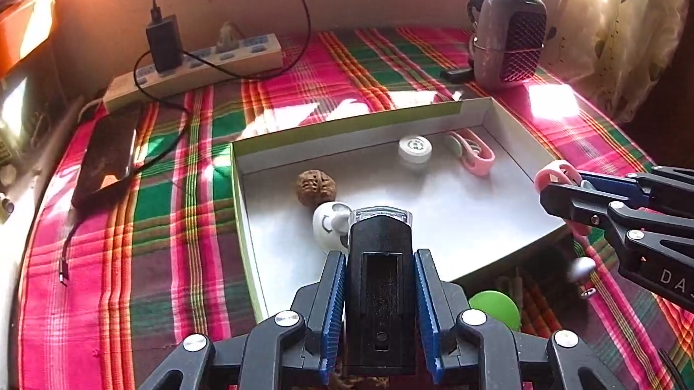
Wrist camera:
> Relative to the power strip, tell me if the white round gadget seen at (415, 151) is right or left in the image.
right
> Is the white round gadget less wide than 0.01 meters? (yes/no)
no
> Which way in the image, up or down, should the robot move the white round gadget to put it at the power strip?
up
